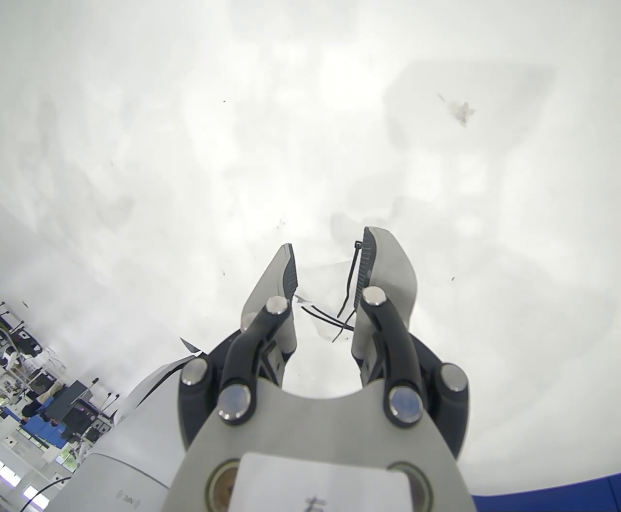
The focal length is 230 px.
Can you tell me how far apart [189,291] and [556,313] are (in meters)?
0.34

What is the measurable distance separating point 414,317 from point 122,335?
2.89m

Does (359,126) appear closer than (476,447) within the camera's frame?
Yes

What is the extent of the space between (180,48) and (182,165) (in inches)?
3.01

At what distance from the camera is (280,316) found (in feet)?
0.27

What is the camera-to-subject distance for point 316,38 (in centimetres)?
11.3

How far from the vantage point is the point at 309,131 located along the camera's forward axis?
13.8cm

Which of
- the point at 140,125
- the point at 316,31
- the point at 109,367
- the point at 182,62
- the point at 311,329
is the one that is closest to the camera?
the point at 316,31

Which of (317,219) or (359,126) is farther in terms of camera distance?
(317,219)

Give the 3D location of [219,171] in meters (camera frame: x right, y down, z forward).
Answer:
(-0.077, -0.056, 0.170)

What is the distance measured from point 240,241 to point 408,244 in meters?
0.14

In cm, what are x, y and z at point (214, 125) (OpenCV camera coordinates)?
(-7.3, -8.2, 15.2)

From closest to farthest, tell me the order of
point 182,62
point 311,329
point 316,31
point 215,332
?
1. point 316,31
2. point 182,62
3. point 311,329
4. point 215,332

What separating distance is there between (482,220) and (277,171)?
0.13m

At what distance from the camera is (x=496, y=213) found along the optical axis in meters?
0.13

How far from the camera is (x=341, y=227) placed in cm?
16.6

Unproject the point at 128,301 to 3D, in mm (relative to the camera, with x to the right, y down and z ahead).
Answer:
(-295, 84, 329)

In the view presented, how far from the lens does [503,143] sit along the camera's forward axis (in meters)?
0.12

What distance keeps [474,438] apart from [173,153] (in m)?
0.43

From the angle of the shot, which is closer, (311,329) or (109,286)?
(311,329)

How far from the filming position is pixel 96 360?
8.562 ft

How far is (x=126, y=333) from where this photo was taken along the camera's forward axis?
79.94 inches

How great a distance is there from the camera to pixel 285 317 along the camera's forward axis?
8.3cm
